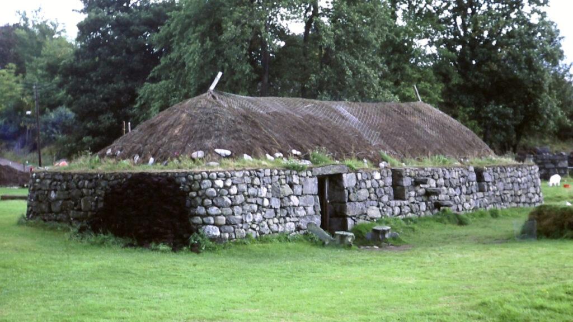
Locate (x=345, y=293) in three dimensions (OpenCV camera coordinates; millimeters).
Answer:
(730, 1644, 8672)

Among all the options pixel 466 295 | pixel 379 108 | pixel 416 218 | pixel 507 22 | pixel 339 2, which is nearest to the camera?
pixel 466 295

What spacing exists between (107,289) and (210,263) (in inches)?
107

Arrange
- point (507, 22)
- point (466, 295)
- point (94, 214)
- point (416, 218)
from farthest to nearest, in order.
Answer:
point (507, 22) > point (416, 218) > point (94, 214) > point (466, 295)

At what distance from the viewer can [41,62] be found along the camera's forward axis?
1909 inches

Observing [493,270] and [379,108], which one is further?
[379,108]

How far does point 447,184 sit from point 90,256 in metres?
10.2

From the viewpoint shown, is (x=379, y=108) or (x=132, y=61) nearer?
(x=379, y=108)

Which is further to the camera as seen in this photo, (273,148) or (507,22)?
(507,22)

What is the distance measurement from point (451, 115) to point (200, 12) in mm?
14551

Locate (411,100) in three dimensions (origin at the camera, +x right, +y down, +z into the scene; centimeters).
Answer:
(549, -267, 3089)

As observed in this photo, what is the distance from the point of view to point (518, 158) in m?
35.0

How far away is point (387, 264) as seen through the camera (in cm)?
1142

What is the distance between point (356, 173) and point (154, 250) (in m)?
5.28

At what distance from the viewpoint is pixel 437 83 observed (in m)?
34.1

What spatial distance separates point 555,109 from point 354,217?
23.6m

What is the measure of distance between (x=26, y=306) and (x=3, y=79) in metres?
49.7

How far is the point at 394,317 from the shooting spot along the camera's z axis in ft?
23.8

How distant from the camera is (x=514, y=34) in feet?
114

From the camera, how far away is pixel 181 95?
1089 inches

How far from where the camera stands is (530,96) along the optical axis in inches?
1417

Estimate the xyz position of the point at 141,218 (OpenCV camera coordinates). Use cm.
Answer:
(-268, 106, 1300)

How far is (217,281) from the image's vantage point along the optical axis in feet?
31.9
